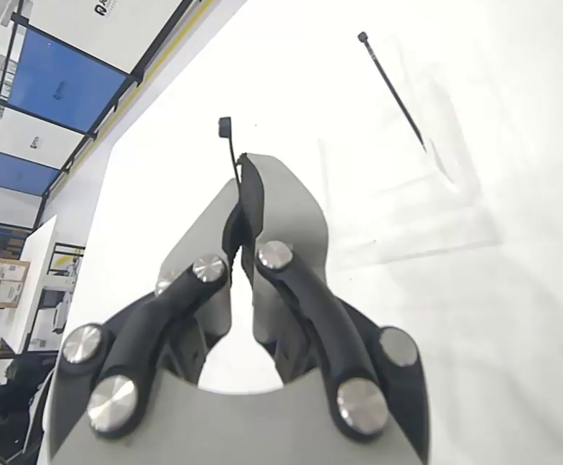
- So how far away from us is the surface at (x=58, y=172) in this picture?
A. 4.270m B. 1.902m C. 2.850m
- A
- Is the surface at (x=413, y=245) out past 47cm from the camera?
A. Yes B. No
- B
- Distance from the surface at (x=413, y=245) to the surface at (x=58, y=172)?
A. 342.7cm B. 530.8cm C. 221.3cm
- B
